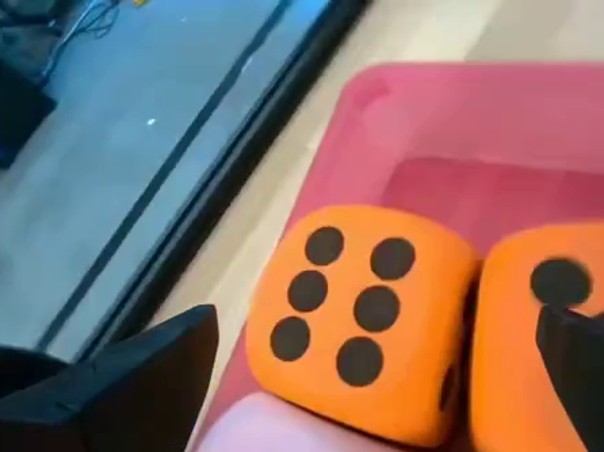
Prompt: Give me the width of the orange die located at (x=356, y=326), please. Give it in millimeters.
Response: 91

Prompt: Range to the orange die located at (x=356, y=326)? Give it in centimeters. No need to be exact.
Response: 17

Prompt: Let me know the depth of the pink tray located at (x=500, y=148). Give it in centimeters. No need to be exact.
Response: 26

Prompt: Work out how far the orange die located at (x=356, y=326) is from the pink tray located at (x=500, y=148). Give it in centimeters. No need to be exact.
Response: 15

